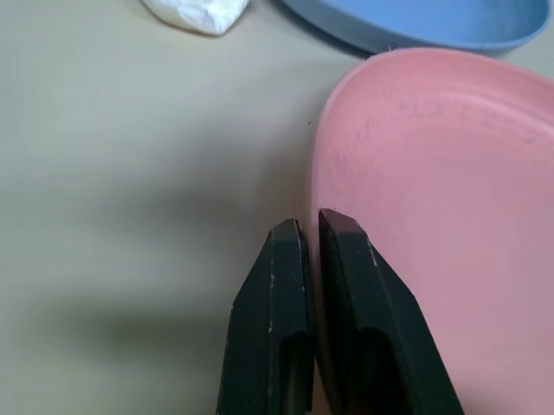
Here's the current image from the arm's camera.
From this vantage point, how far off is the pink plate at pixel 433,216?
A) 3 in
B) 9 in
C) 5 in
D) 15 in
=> C)
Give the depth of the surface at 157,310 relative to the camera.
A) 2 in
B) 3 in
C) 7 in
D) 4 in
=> D)
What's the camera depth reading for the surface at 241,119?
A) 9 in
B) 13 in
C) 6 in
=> C)
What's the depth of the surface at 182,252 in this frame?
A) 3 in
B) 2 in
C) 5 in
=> C)
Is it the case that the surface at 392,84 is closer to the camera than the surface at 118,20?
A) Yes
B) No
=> A)
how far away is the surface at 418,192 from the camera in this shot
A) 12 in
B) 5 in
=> B)
